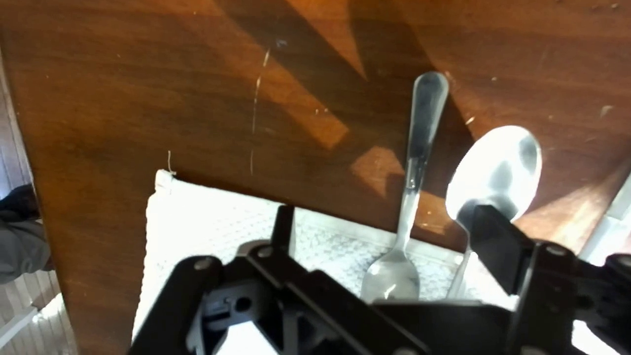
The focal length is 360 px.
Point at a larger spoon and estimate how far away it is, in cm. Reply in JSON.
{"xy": [495, 169], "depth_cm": 14.7}
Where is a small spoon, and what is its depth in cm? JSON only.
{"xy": [413, 183], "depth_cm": 16.9}
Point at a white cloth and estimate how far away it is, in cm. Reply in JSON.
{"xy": [207, 212], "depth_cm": 18.9}
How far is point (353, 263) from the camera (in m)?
0.19
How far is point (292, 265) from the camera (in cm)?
10.9
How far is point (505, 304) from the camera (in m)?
0.19
